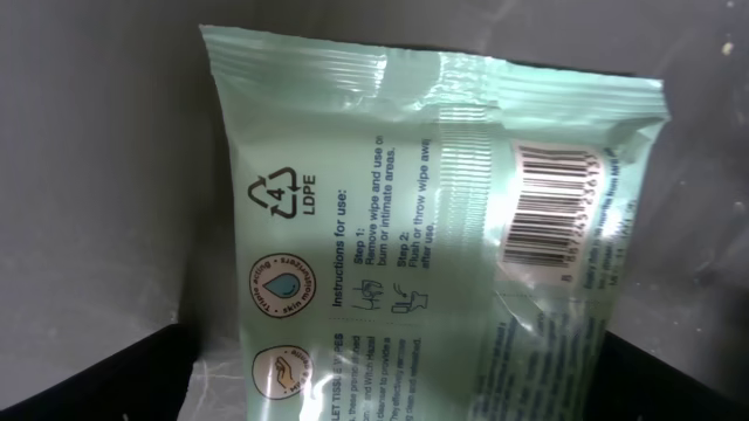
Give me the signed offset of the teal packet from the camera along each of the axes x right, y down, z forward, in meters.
(0.011, -0.008, 0.070)
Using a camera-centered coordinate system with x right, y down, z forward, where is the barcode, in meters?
(0.035, -0.008, 0.072)
